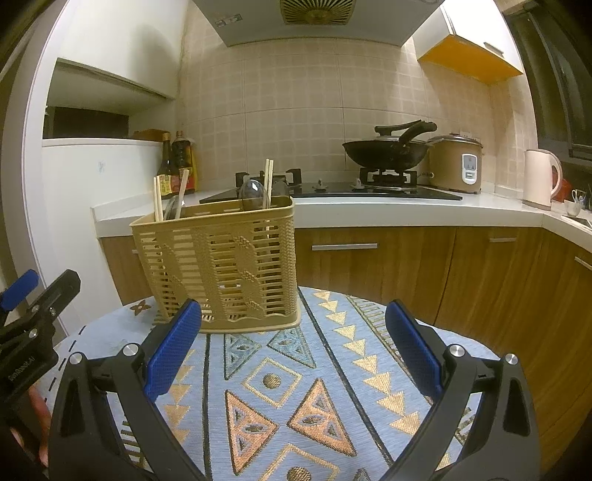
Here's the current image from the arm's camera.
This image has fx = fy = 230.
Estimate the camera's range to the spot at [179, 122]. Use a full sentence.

The spot at [179, 122] has a depth from the camera of 36.5 inches.

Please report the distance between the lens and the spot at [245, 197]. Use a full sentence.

The z-distance from the camera to the spot at [245, 197] is 10.1 inches.

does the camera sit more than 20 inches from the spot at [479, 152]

yes

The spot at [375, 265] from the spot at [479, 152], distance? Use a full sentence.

As the crow flies, the spot at [375, 265] to the spot at [479, 152] is 29.7 inches.

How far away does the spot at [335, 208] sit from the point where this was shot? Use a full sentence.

The distance from the camera to the spot at [335, 208] is 17.6 inches.

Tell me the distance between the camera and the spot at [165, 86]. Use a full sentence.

The estimated depth of the spot at [165, 86] from the camera is 29.7 inches.

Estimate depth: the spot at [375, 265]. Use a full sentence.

The camera is separated from the spot at [375, 265] by 19.8 inches.

